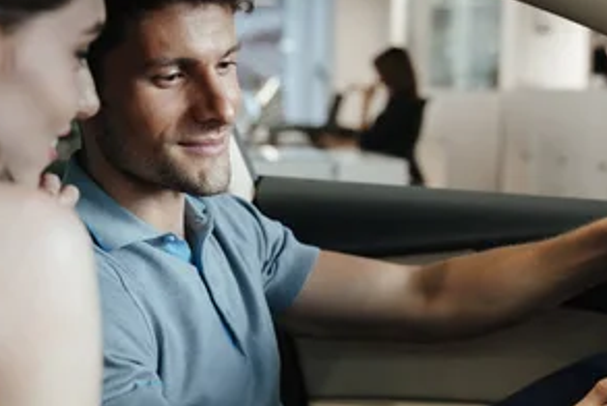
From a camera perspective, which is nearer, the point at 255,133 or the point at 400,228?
the point at 400,228

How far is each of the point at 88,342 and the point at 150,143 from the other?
0.64m

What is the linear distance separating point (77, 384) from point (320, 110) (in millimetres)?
11304

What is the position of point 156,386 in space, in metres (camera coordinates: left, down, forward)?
(0.13, 0.17, 1.27)

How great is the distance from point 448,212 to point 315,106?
10071 millimetres

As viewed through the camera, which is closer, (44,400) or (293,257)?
(44,400)

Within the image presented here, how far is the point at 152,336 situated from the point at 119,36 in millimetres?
308

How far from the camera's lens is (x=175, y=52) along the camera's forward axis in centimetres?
142

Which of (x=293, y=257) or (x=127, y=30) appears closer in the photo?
(x=127, y=30)

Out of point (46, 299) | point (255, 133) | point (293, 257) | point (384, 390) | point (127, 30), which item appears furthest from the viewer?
point (255, 133)

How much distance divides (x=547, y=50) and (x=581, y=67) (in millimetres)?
1104

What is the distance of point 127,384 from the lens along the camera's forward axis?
1.25m

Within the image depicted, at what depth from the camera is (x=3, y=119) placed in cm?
91

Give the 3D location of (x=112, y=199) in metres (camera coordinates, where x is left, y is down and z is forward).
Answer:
(0.20, 0.00, 1.45)

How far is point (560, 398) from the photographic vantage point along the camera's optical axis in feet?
4.65

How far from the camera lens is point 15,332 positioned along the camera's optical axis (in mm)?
778

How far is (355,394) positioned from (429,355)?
0.39ft

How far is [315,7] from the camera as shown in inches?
431

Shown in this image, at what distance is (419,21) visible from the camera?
10133 mm

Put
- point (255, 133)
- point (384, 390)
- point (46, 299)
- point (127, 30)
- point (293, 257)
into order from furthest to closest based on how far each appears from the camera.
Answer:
point (255, 133) → point (384, 390) → point (293, 257) → point (127, 30) → point (46, 299)

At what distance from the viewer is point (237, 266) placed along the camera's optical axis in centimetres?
156

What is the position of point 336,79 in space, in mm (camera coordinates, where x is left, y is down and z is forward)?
(-274, -1023, 11819)

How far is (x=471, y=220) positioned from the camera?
85.3 inches
